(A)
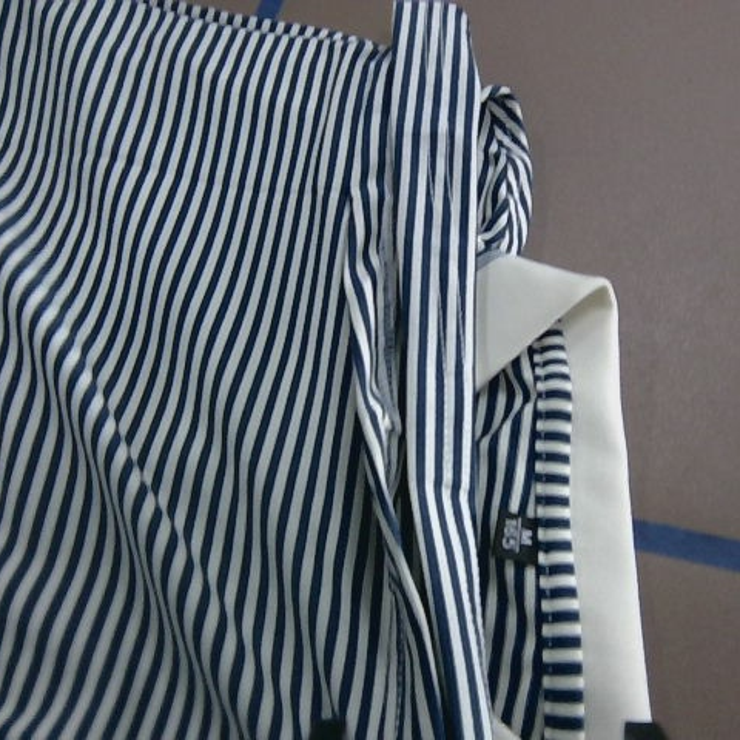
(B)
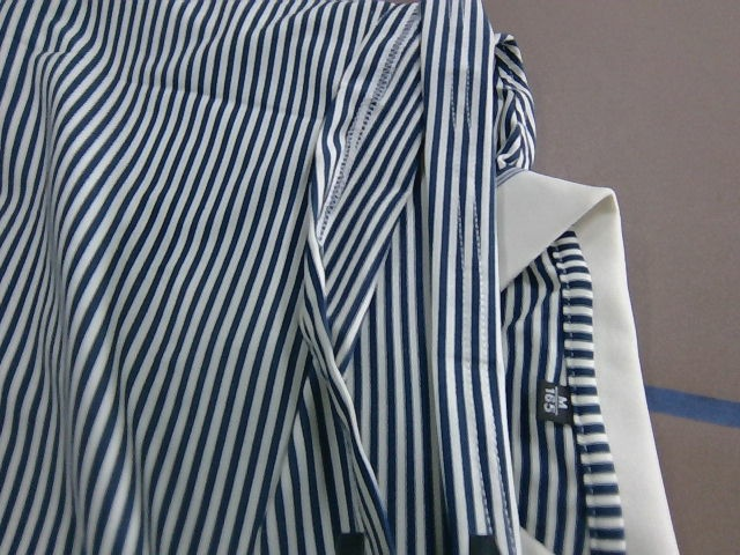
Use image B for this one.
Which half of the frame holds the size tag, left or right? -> right
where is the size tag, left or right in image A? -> right
